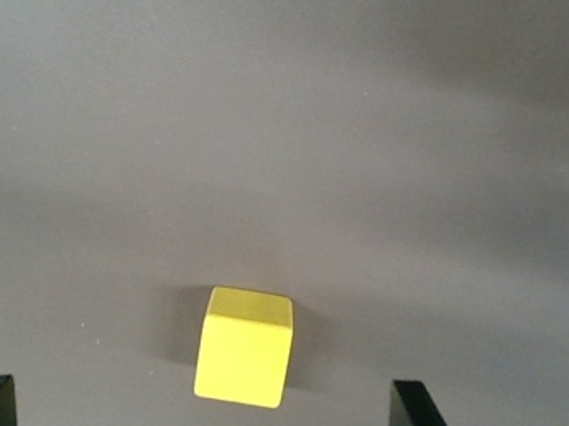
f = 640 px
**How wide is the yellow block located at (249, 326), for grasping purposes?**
I'd estimate 2.0in.

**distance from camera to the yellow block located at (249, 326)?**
Its depth is about 13.9in.

